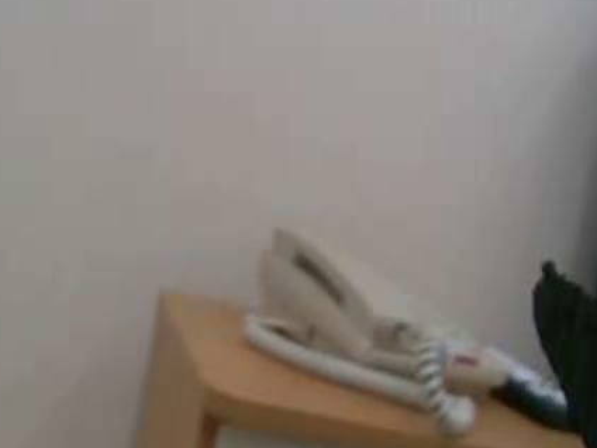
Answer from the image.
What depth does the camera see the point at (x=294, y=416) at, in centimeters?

about 41 centimetres

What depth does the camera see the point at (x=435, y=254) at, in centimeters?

about 82 centimetres

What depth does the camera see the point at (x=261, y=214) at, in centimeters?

about 77 centimetres

